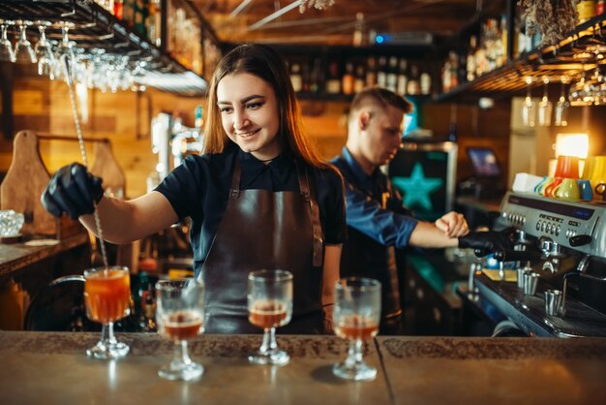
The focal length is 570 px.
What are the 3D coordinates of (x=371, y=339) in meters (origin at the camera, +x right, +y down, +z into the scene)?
(0.16, 0.32, 1.34)

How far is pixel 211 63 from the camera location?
199 inches

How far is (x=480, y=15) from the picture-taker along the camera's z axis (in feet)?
13.5

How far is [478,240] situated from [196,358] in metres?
1.27

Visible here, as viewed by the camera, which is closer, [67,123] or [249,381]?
[249,381]

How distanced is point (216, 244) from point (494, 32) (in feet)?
10.2

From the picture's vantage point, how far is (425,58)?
5.54 metres

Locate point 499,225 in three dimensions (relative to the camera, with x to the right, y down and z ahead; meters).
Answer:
(0.92, 0.11, 2.66)

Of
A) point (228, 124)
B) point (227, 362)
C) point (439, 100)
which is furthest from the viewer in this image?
point (439, 100)

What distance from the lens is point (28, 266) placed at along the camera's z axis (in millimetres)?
2400

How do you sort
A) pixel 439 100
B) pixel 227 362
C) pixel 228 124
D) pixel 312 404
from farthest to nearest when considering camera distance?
pixel 439 100 → pixel 228 124 → pixel 227 362 → pixel 312 404

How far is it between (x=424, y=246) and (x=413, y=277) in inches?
81.6

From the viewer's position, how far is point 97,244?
2.95m

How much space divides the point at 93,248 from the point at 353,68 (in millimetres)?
3524

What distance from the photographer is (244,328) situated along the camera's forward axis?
1.57 metres

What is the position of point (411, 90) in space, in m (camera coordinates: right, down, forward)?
(1.03, -1.06, 5.40)

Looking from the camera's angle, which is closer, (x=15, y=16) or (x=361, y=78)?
(x=15, y=16)

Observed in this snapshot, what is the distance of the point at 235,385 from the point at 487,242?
1304 millimetres

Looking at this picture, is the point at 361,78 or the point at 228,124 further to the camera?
the point at 361,78

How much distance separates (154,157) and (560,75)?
374 cm

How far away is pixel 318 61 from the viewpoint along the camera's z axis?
553 centimetres

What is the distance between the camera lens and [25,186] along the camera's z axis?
2561 mm

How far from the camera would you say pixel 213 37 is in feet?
16.6
